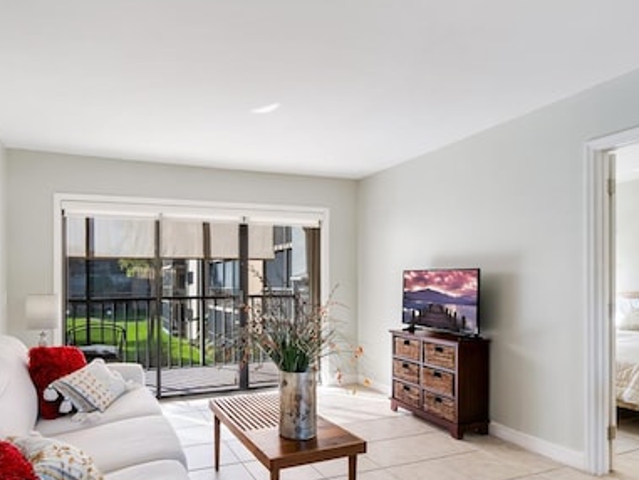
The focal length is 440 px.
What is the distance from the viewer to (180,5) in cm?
192

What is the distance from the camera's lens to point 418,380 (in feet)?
12.8

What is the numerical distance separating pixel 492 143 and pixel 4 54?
340cm

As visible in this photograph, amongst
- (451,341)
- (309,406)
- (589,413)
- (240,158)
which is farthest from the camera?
(240,158)

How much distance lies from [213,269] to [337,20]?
3.16 meters

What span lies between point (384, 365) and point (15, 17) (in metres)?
4.31

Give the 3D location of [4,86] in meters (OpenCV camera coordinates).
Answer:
(-1.92, -0.93, 2.53)

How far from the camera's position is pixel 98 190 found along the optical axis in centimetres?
401

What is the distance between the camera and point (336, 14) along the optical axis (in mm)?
2087

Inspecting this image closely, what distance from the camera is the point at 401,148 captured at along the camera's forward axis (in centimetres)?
426

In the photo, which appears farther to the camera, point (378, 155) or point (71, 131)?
point (378, 155)

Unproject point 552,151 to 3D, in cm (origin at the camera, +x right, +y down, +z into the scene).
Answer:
(155, -58, 335)

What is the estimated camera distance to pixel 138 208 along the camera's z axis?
421cm

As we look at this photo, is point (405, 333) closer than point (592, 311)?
No

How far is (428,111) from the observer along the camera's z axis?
133 inches

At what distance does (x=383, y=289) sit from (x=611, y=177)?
2.31 m

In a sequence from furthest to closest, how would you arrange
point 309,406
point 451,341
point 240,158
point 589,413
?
point 240,158 > point 451,341 > point 589,413 > point 309,406

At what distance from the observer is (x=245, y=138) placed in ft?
12.1

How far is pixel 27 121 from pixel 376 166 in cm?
326

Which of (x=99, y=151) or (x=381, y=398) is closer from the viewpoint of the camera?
(x=99, y=151)

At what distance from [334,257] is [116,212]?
244 cm

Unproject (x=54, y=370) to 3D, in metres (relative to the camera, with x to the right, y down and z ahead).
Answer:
(-1.58, 0.77, 2.40)

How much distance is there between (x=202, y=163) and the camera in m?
4.39
